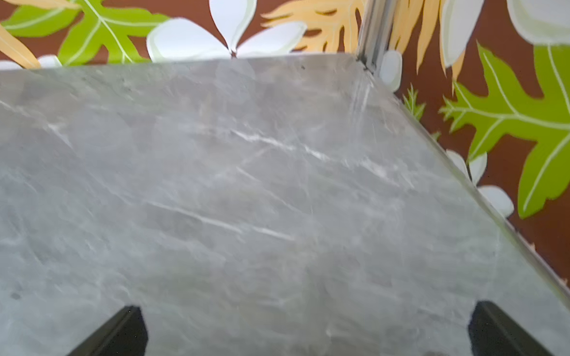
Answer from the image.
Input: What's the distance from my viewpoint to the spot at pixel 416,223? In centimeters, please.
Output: Approximately 27.5 cm.
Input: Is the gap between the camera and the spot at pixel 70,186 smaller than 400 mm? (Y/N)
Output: Y
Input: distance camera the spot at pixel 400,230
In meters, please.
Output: I'd estimate 0.269 m.
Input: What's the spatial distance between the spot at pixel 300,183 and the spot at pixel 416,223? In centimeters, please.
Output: About 10.4 cm, straight-line.
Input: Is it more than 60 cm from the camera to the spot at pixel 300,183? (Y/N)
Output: N
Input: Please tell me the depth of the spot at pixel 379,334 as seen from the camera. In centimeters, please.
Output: About 21.5 cm.
